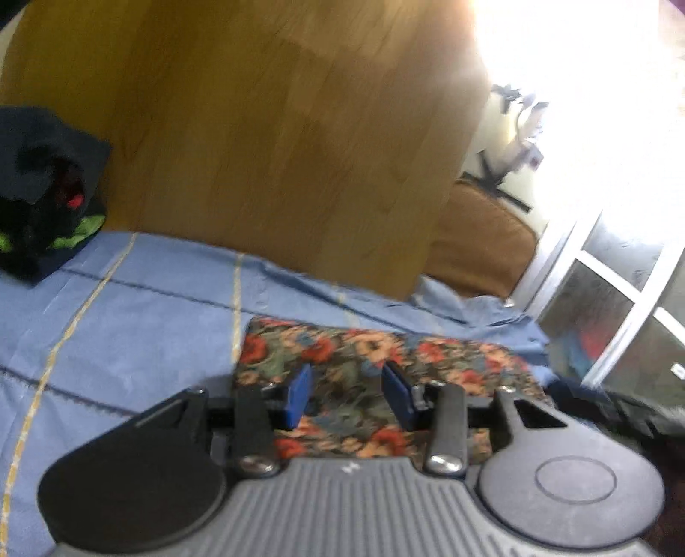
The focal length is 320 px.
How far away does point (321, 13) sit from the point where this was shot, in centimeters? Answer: About 30.2cm
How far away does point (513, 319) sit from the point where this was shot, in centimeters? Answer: About 63.1cm
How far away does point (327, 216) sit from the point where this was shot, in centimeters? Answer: About 48.1cm
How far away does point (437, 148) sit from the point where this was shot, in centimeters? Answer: About 47.4cm
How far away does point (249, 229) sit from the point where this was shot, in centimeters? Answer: About 44.9cm
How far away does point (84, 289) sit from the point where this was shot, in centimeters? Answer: About 23.9cm
